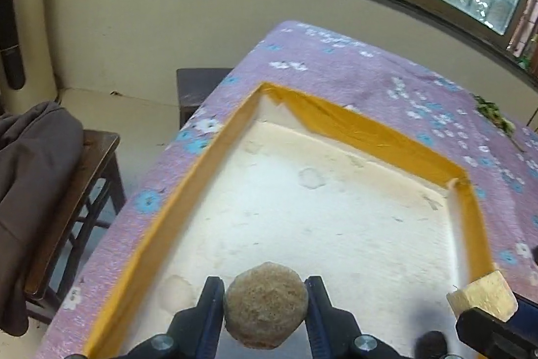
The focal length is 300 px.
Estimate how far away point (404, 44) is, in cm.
103.8
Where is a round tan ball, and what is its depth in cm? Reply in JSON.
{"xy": [264, 303], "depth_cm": 9.8}
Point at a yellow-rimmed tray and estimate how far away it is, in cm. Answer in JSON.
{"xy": [370, 124], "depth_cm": 26.3}
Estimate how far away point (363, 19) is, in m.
1.014
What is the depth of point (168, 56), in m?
1.321
